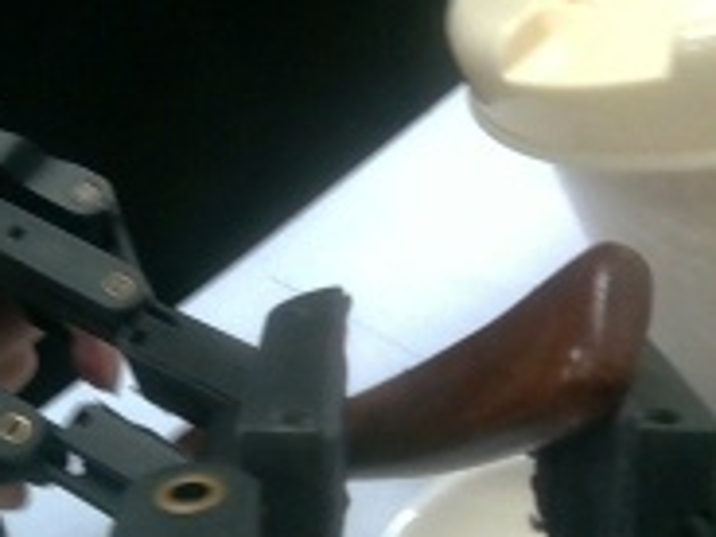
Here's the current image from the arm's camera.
point <363, 212> camera range ... 55.0 cm
farther one between point <1, 453> and point <710, 437> ... point <1, 453>
depth excess of point <118, 145> over point <679, 161> ... 101.6 cm
nearer the camera, point <577, 500> or point <371, 9> ... point <577, 500>
